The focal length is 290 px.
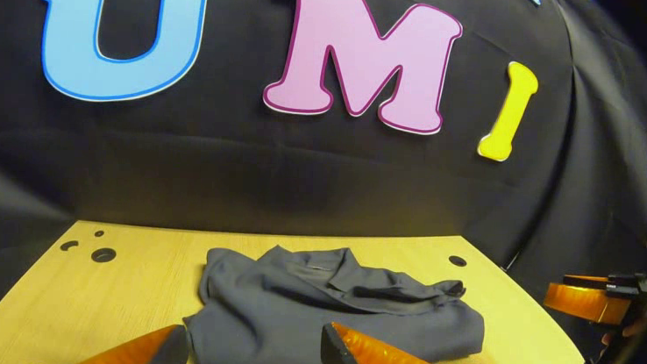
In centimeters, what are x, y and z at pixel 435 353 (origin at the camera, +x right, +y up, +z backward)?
(19.6, -28.8, -33.7)

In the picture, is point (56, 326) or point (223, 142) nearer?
point (56, 326)

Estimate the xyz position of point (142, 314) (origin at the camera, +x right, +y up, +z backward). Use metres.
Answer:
(-0.261, -0.227, -0.311)

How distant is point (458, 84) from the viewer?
0.515 m

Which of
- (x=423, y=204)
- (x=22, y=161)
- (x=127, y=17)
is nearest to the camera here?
(x=127, y=17)

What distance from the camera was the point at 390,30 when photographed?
42.8cm

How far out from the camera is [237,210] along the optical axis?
22.30 inches

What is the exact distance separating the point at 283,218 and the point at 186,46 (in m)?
0.438

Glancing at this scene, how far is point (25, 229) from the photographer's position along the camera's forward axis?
0.382 meters

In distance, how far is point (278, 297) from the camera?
1.424 feet

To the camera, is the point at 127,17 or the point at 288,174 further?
the point at 288,174

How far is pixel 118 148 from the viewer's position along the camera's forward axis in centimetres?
41.4

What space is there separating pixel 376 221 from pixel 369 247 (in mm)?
74

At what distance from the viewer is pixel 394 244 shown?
2.306 ft

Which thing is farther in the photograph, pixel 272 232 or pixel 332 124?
pixel 272 232

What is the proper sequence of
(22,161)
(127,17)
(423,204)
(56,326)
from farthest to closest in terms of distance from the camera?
(423,204) → (22,161) → (127,17) → (56,326)

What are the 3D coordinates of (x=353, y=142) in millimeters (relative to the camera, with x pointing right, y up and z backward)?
(60, 85, -532)

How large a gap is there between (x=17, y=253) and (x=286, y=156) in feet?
2.445

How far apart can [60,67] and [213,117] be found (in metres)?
0.311

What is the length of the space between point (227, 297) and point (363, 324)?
0.228 metres

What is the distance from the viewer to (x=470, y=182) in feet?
2.127

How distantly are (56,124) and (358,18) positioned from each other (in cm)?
59.1

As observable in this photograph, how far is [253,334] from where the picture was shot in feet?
1.096
